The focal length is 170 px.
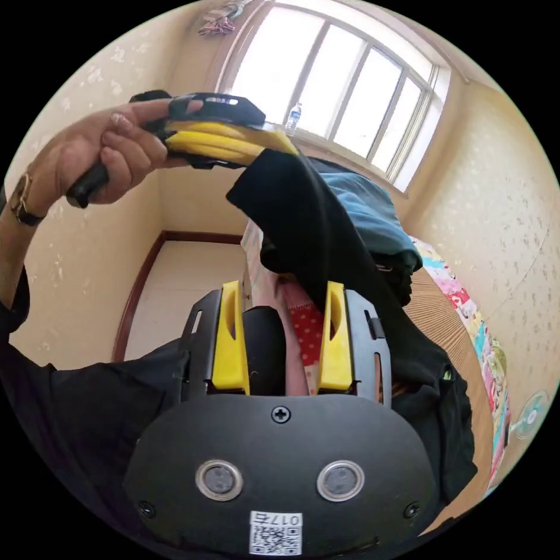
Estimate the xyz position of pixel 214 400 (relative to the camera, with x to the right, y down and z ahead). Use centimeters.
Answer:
(-2.3, 4.2, 4.7)

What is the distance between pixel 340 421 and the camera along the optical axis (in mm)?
40

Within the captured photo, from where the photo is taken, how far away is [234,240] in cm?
142.0

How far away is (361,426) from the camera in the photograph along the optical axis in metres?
0.04

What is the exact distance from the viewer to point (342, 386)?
0.06 m

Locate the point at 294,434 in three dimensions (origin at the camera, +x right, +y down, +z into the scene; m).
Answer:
(0.005, 0.048, 0.038)

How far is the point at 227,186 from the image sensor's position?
117.7 cm

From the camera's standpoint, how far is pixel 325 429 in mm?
39

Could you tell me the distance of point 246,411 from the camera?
4.4 centimetres

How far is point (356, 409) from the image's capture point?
0.04m

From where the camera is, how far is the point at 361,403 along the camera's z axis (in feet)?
0.14

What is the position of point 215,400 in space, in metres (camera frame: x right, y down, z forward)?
(-0.023, 0.042, 0.046)
